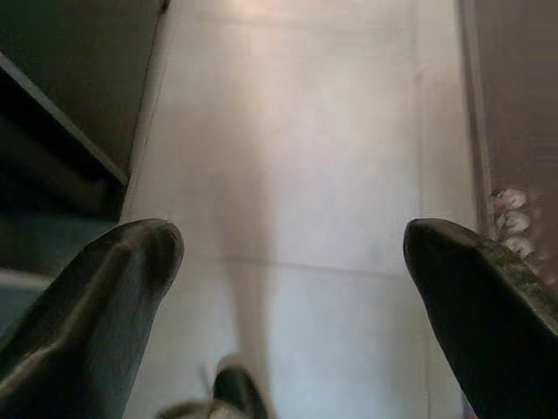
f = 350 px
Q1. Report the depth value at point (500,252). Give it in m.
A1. ~0.070 metres

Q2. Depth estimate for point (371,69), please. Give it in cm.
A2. ~82.1 centimetres

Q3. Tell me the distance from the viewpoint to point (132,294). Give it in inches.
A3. ~2.9 inches

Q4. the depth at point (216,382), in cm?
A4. ~57.9 centimetres

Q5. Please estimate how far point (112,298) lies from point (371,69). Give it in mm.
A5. ~866 millimetres

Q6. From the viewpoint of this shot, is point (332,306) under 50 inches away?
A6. yes

